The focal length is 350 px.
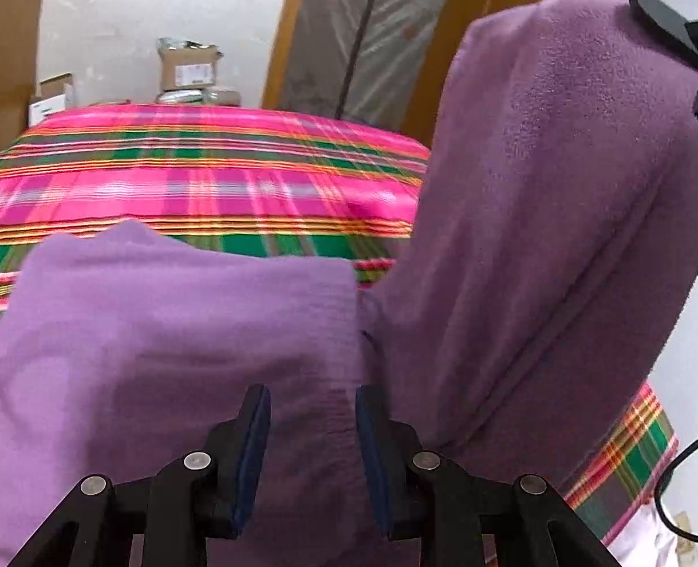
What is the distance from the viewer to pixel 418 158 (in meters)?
0.616

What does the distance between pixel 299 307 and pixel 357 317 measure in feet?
0.102

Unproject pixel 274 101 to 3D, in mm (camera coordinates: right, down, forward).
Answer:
(-288, -751, 1285)

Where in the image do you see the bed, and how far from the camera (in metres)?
(181, 177), 0.324 metres

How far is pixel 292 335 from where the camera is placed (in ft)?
0.557

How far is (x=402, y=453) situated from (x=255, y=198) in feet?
0.970

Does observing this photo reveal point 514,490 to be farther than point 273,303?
No

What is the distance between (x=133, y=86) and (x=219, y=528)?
146.5 centimetres

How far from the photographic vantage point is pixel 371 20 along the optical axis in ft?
4.596

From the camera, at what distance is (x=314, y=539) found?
0.109m

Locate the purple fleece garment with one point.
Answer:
[181, 343]

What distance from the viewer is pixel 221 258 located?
7.69 inches

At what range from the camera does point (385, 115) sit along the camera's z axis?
179.7cm

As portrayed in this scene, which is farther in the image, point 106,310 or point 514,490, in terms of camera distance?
point 106,310

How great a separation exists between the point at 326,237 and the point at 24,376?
0.254m

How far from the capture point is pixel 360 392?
0.370ft

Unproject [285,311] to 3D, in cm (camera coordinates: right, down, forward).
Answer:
(-3.2, 1.4, 17.8)

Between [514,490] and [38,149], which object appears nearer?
[514,490]

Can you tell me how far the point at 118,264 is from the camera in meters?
0.173
